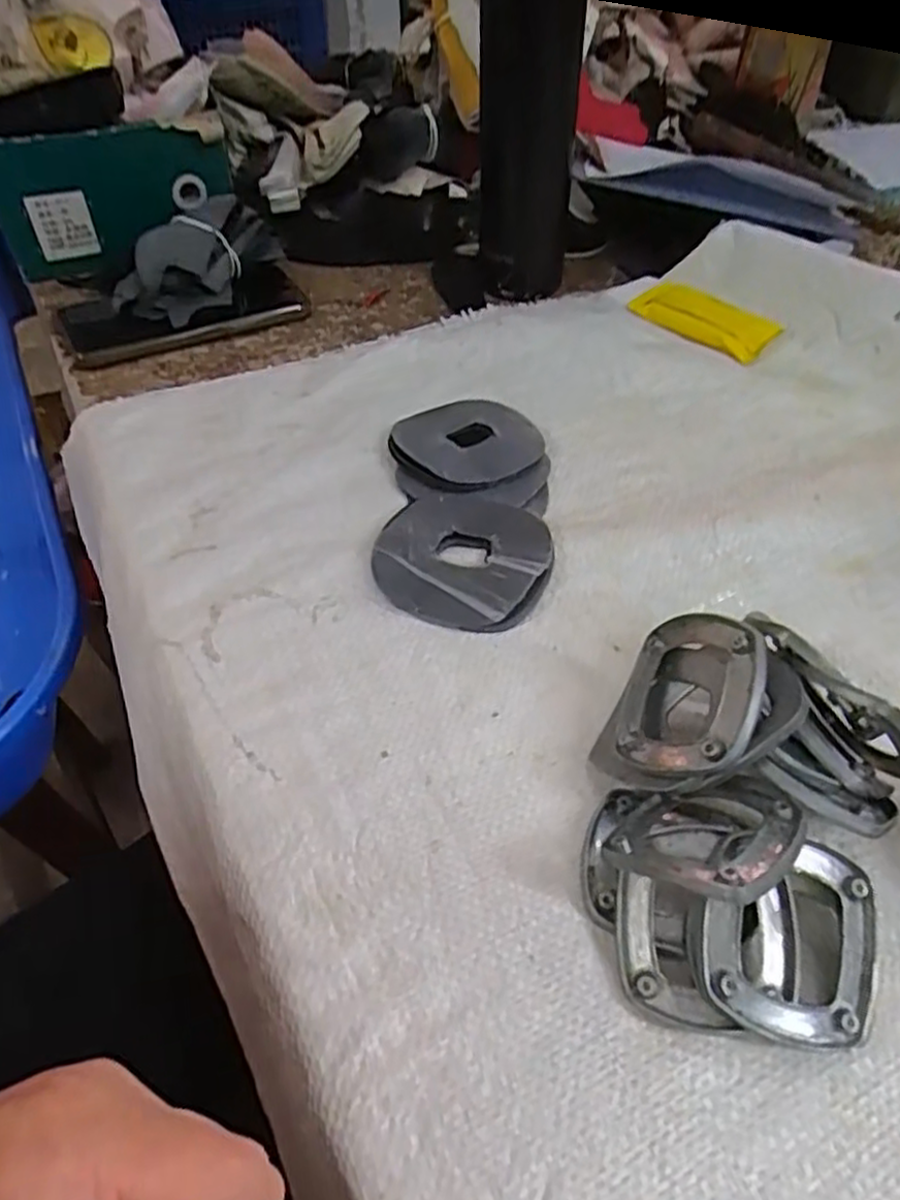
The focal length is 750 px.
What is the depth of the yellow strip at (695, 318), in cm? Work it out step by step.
Edge pixels: (642, 293), (766, 347)
Actual size: about 9.5 cm
Size in the image = sqrt((766 - 642)^2 + (347 - 293)^2) = 135 px
Distance = focal length * actual size / size in the image = 750 * 9.5 / 135 = 52.8 cm
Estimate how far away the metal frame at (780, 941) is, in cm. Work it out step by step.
Edge pixels: (808, 841), (808, 1047)
Actual size: about 6.6 cm
Size in the image = 1047 - 841 = 206 px
Distance = focal length * actual size / size in the image = 750 * 6.6 / 206 = 24.0 cm
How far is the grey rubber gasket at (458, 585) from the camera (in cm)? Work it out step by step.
Edge pixels: (371, 563), (553, 563)
Actual size: about 9.1 cm
Size in the image = 553 - 371 = 182 px
Distance = focal length * actual size / size in the image = 750 * 9.1 / 182 = 37.5 cm
